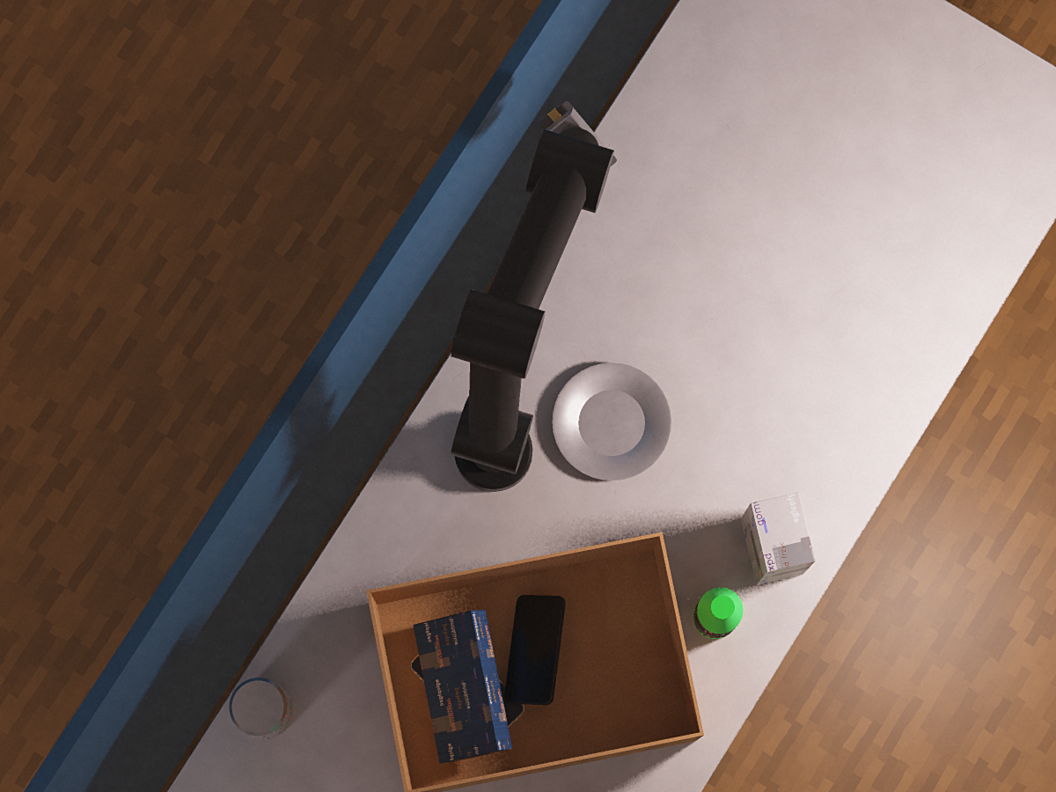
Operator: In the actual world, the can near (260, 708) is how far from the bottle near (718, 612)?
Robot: A string stretched from the can near (260, 708) to the bottle near (718, 612) would measure 0.59 m.
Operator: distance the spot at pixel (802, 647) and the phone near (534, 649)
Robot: A string stretched from the spot at pixel (802, 647) to the phone near (534, 649) would measure 0.81 m.
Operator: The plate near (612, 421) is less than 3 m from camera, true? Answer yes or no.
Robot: no
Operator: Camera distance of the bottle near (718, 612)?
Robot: Along the camera's viewing axis, the bottle near (718, 612) is 3.69 m out.
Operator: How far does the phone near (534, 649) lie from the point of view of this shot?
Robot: Along the camera's viewing axis, the phone near (534, 649) is 3.80 m out.
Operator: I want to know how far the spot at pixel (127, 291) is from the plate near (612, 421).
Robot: As the crow flies, the spot at pixel (127, 291) to the plate near (612, 421) is 1.04 m.
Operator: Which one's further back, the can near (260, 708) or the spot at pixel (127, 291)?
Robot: Depth comparison of the can near (260, 708) and the spot at pixel (127, 291): the farther is the spot at pixel (127, 291).
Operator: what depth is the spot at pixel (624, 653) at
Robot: Along the camera's viewing axis, the spot at pixel (624, 653) is 3.83 m out.
